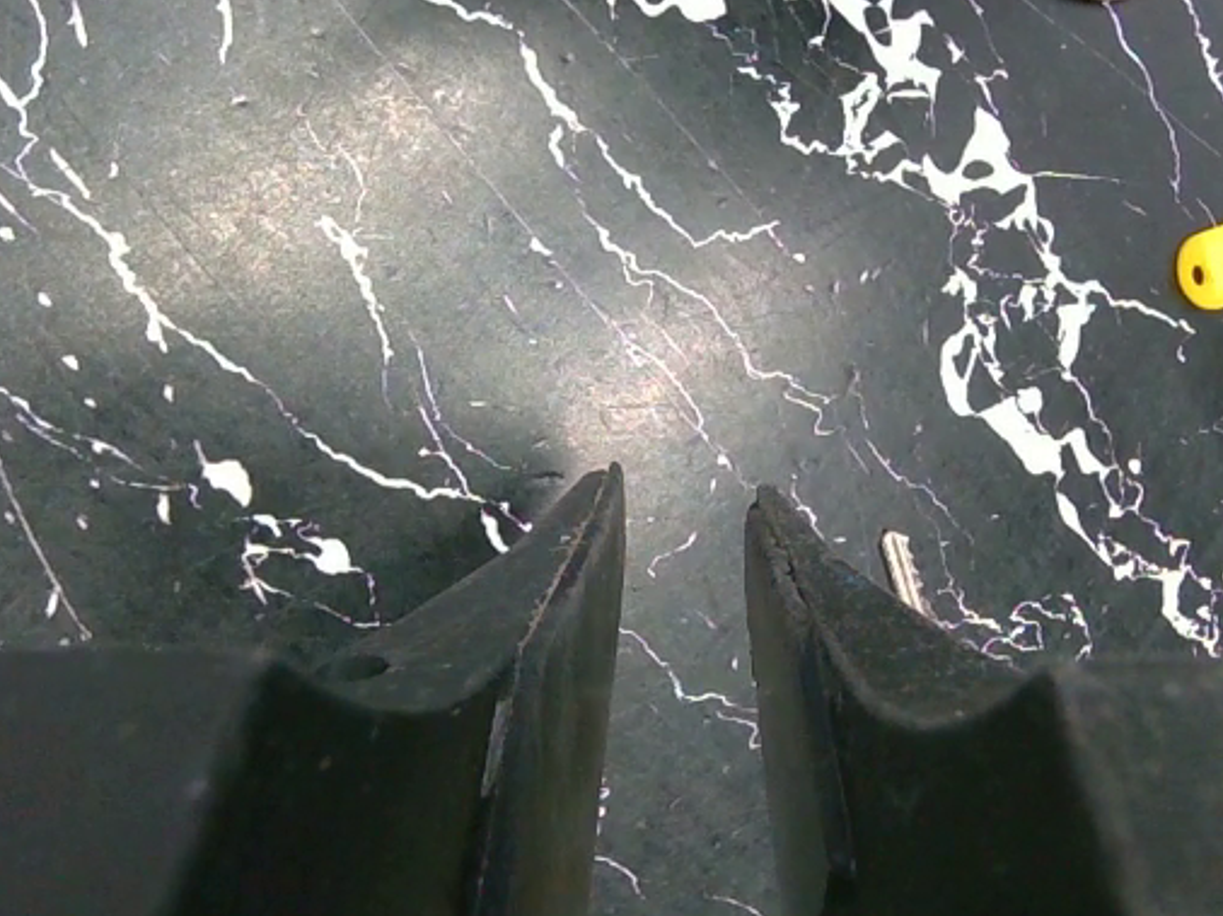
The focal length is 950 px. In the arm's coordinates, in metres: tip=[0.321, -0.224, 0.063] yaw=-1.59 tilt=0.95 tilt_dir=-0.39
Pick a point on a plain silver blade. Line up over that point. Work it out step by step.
Plain silver blade: pixel (902, 571)
Where the gripper would land: (576, 472)
Offset right in the image ≈ 0.081 m
Offset up in the image ≈ -0.027 m
Image right, in the arm's axes = (cos(yaw), sin(yaw)) = (cos(-1.59), sin(-1.59)) = (-0.019, -1.000)
Image up, in the arm's axes = (-sin(yaw), cos(yaw)) = (1.000, -0.019)
Move = offset right × image right + offset up × image up = 0.081 × (-0.019, -1.000) + (-0.027) × (1.000, -0.019) = (-0.029, -0.080) m
Goal = tip + move = (0.321, -0.224) + (-0.029, -0.080) = (0.292, -0.304) m
Length of the move = √((-0.029)² + (-0.080)²) = 0.085 m
Lined up already (within 0.02 m)? 0.085 ≥ 0.02, so no
